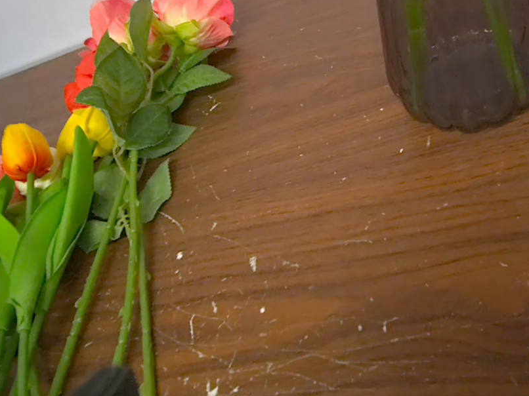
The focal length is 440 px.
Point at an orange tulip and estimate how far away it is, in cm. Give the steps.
Location: (27, 151)
Edge pixels: (25, 124), (28, 174)
Apparent span = sqrt((28 - 25)^2 + (174 - 124)^2) = 50 px
Real span: about 4.1 cm
Distance from the camera = focal length * real span / apparent span = 440 * 4.1 / 50 = 36.1 cm
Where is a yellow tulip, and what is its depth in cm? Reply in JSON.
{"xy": [88, 118], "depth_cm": 36.4}
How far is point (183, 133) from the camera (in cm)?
38.2
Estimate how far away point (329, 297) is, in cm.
23.8
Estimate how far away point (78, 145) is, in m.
0.336
